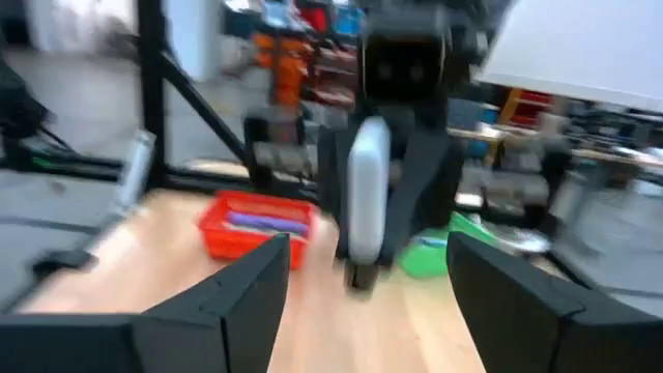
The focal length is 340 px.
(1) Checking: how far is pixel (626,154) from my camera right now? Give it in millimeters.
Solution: 2327 millimeters
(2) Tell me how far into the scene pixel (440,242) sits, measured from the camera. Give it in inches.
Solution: 21.6 inches
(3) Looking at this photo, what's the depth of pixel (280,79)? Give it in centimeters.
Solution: 246.2 centimeters
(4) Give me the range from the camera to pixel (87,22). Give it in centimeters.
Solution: 467.4 centimeters
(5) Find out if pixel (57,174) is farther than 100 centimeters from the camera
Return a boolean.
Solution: false
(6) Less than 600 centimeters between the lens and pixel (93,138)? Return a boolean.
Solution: true
